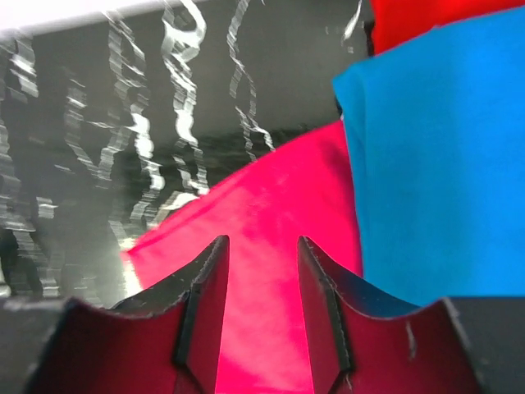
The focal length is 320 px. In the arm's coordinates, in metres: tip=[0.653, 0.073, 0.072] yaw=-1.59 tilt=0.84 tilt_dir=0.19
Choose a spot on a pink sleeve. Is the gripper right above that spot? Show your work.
Pink sleeve: pixel (271, 205)
Spot straight below the gripper: (282, 226)
Error right in the picture ≈ -0.007 m
Error up in the picture ≈ 0.013 m
Picture right, in the arm's axes = (cos(yaw), sin(yaw)) = (cos(-1.59), sin(-1.59)) = (-0.019, -1.000)
Picture up, in the arm's axes = (-sin(yaw), cos(yaw)) = (1.000, -0.019)
Move = error right × picture right + error up × picture up = -0.007 × (-0.019, -1.000) + 0.013 × (1.000, -0.019) = (0.013, 0.007) m
New position = tip + move = (0.653, 0.073) + (0.013, 0.007) = (0.666, 0.080) m
Distance to move = √(0.013² + 0.007²) = 0.015 m
Lined up (within 0.02 m)? 0.015 < 0.02, so yes
